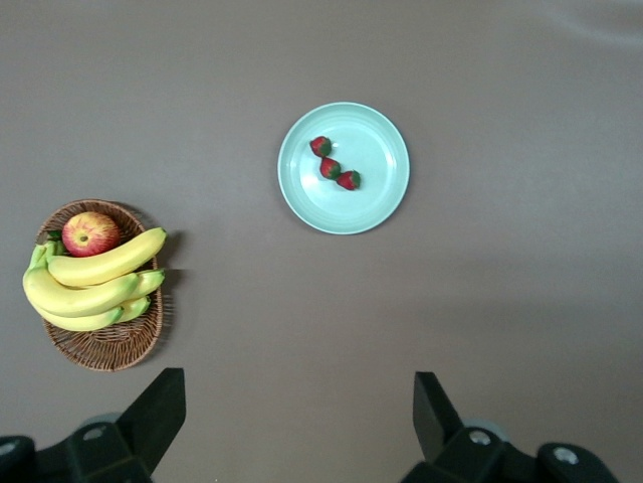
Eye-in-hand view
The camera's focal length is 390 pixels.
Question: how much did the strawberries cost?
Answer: Can't tell the price of the strawberries from a photo.

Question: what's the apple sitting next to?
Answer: It's next to the bananas, in the wicker basket.

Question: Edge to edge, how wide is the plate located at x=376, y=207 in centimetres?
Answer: 20.0

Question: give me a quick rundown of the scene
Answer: Top-down view of a plain grey surface with a woven basket of bananas and a red-yellow apple on the left. A turquoise plate with three strawberries is near the top centre. Two black gripper parts poke in from the bottom edge.

